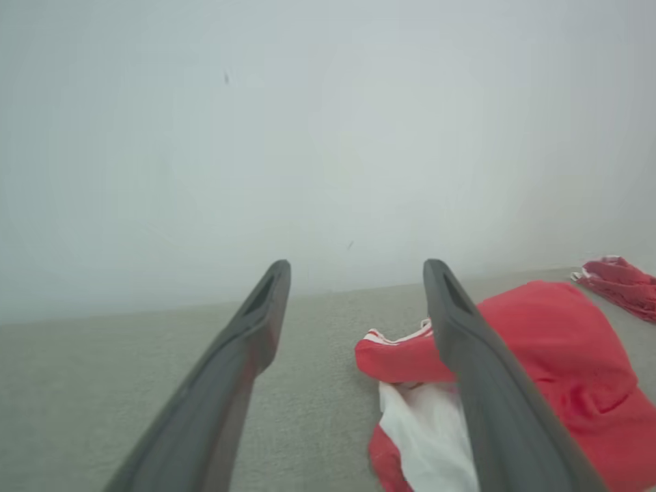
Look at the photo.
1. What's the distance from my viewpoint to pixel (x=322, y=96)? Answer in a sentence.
Pixel (x=322, y=96) sits about 49.5 cm away.
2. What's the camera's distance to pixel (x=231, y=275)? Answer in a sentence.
It's roughly 55.0 cm from the lens.
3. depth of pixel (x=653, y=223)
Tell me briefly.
Somewhere near 74.8 cm.
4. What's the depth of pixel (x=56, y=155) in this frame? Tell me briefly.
Roughly 43.6 cm.
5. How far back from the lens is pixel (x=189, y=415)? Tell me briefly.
6.1 cm from the camera.
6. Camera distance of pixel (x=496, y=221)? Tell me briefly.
Roughly 65.7 cm.
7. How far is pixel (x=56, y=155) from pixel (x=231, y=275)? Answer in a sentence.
My estimate is 27.3 cm.
